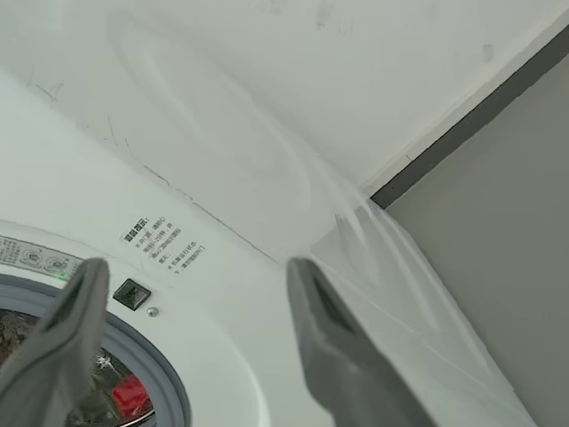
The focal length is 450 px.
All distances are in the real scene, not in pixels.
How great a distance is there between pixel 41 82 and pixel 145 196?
0.09 meters

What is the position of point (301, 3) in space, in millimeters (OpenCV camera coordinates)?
(24, -354, 808)

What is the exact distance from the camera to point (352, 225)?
600mm

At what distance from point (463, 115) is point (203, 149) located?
0.69 metres

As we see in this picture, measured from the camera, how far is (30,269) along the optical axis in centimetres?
30.9

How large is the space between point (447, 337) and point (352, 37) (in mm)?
544

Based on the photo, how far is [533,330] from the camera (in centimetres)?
63.7

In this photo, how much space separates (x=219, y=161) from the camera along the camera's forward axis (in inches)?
15.03

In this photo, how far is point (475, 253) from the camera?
781mm

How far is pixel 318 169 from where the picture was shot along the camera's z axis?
728mm

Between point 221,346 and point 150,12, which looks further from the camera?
point 150,12

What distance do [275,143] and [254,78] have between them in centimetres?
28.8

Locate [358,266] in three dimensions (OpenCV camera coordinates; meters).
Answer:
(0.071, 0.053, 0.472)

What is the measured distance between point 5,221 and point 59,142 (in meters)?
0.07

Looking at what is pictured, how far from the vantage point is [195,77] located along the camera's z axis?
56.0 centimetres

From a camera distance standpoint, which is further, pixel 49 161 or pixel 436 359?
pixel 436 359

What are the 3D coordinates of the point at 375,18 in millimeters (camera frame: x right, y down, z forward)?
(149, -330, 838)

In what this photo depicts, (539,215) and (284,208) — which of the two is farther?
(539,215)

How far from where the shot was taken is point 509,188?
2.672 ft

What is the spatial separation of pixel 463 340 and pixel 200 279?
1.345ft

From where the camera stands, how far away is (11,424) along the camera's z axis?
62mm

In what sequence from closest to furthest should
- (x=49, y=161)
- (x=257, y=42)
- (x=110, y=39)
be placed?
(x=49, y=161)
(x=110, y=39)
(x=257, y=42)

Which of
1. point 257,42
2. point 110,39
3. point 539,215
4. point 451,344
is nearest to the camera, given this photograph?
point 110,39
